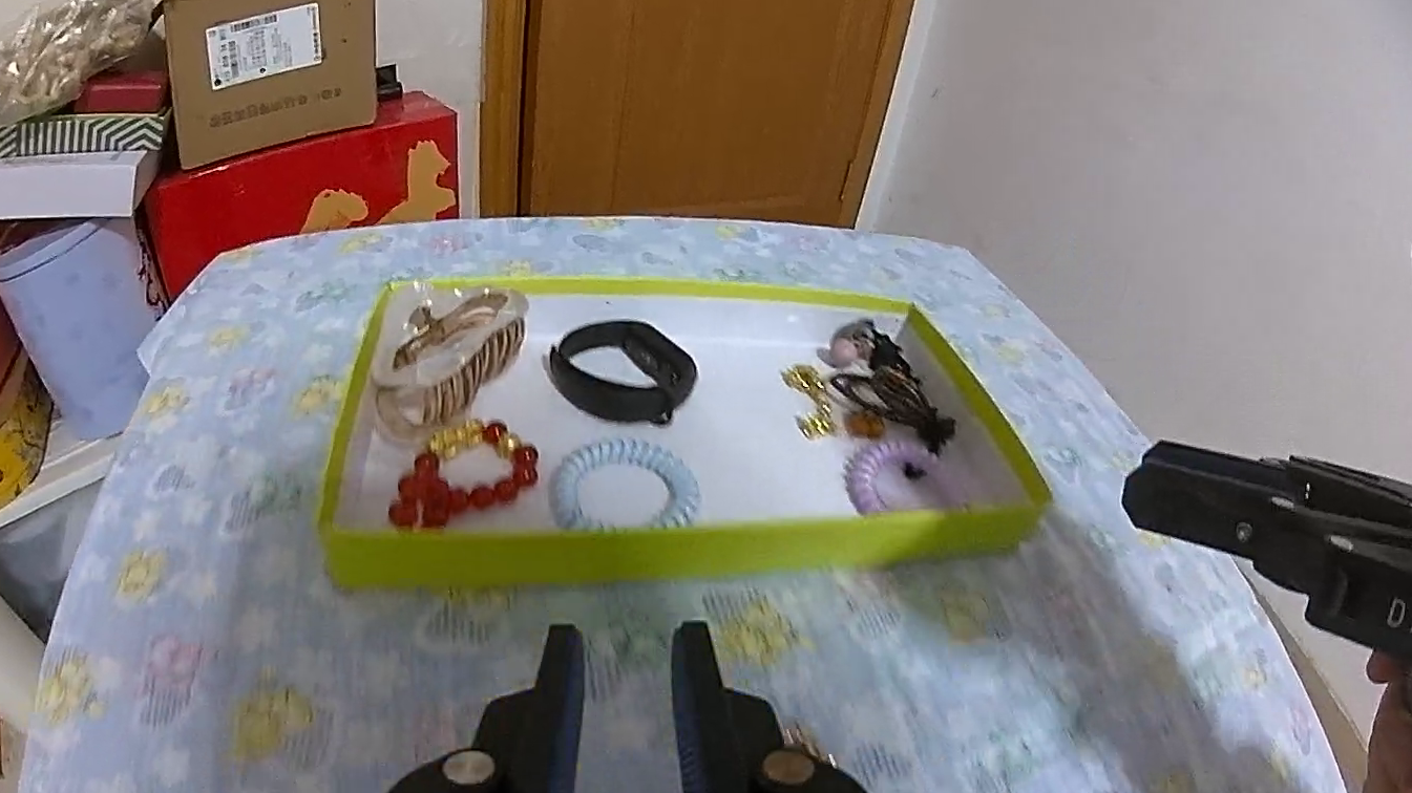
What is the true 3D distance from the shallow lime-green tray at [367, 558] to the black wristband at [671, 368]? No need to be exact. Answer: roughly 15 cm
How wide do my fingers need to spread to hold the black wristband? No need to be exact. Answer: roughly 6 cm
